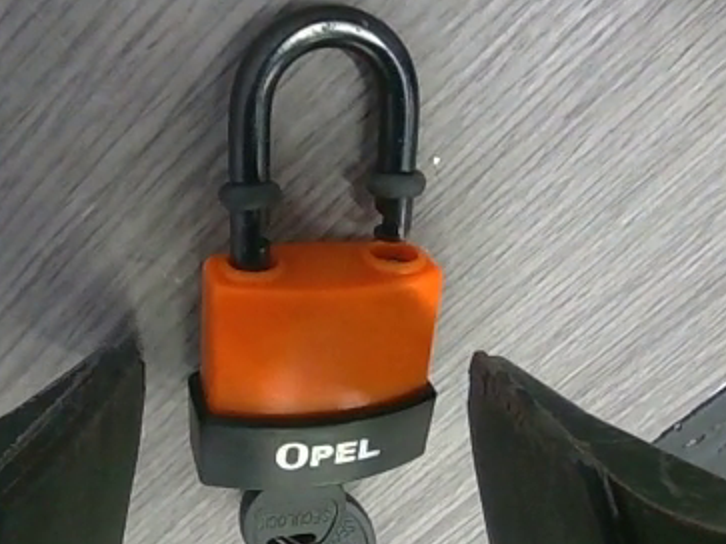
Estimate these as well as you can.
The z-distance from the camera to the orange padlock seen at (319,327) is 5.3 inches.
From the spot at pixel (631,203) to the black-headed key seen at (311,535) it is 3.8 inches.
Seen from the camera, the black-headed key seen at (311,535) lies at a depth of 6.7 inches.
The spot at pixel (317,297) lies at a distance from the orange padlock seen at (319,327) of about 0.2 inches.
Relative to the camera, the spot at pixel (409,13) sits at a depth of 5.1 inches.
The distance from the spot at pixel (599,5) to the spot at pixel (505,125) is 1.0 inches.
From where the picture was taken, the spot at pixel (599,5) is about 5.4 inches away.
